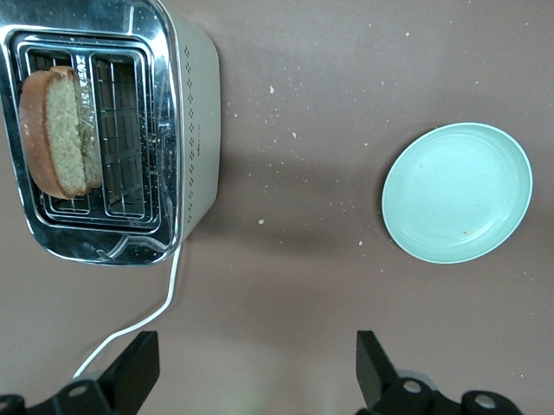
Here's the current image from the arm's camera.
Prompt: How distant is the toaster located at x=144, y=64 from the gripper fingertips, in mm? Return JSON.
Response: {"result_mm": 227}

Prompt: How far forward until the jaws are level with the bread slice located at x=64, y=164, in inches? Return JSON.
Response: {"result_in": 4.2}

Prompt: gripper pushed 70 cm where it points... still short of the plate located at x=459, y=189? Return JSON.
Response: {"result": false}

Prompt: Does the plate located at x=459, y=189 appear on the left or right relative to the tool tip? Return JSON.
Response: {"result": "right"}

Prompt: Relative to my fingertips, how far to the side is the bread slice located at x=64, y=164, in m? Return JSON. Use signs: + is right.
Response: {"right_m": -0.161}

